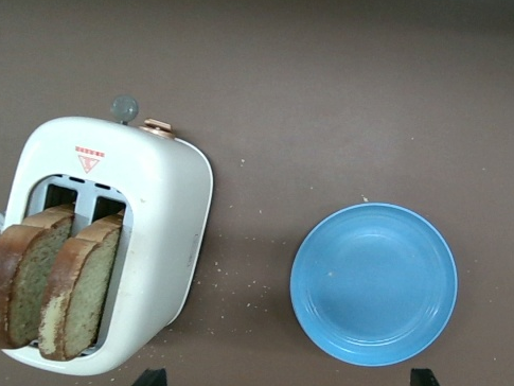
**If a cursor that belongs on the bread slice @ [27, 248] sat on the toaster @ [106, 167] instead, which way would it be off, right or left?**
Right.

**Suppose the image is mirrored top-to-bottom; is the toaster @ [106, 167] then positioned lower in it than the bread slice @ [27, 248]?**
Yes.

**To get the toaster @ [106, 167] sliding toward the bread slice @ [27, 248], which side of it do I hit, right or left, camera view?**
Right.

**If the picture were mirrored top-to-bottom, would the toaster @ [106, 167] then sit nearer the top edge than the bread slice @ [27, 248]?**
No.

